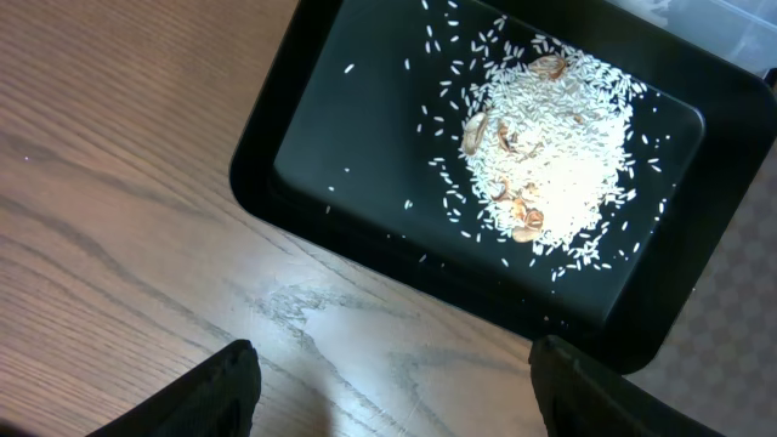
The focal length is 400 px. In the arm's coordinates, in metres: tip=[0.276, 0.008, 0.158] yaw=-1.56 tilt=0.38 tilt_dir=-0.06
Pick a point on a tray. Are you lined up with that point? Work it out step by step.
Tray: at (329, 159)
Going straight down, the gripper lands at: (383, 252)
Gap right in the image ≈ -0.034 m
Gap up in the image ≈ 0.059 m
Image right, in the arm's axes = (cos(yaw), sin(yaw)) = (cos(-1.56), sin(-1.56)) = (0.011, -1.000)
Image up, in the arm's axes = (-sin(yaw), cos(yaw)) = (1.000, 0.011)
Move = gap right × image right + gap up × image up = -0.034 × (0.011, -1.000) + 0.059 × (1.000, 0.011) = (0.059, 0.035) m
New position = tip + move = (0.276, 0.008) + (0.059, 0.035) = (0.335, 0.043) m
Length of the move = √(0.059² + 0.035²) = 0.069 m
Lined up (within 0.02 m)? 0.069 ≥ 0.02, so no
